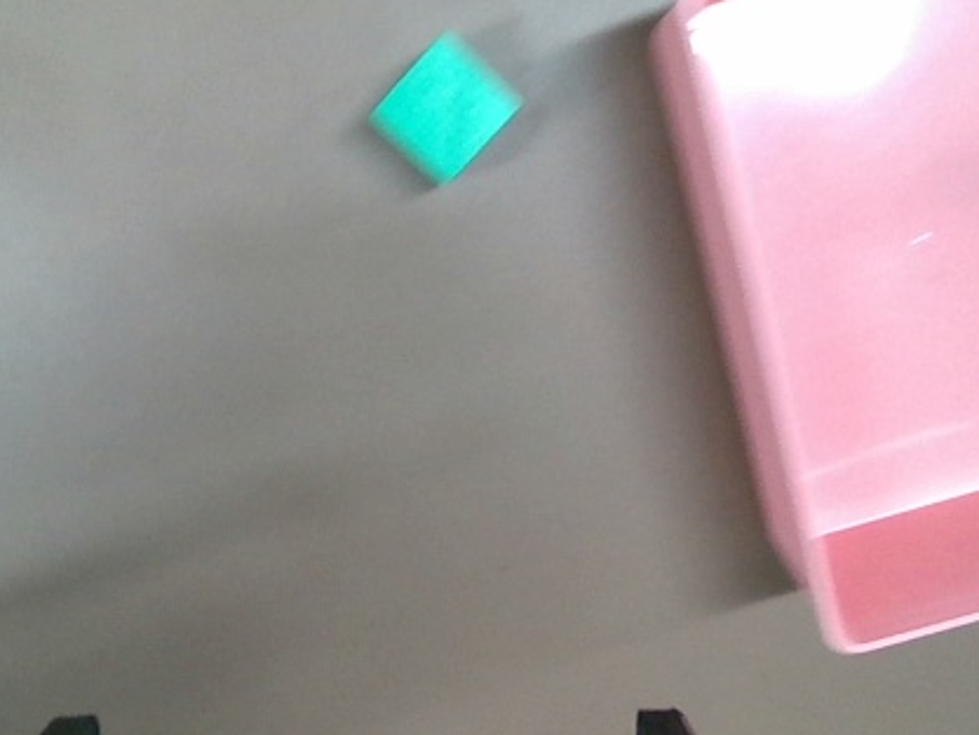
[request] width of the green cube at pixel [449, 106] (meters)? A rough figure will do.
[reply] Close to 0.05 meters.
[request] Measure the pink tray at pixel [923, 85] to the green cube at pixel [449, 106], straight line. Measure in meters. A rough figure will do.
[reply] Straight line: 0.25 meters.
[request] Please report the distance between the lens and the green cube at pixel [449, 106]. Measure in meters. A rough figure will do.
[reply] Roughly 0.42 meters from the viewpoint.
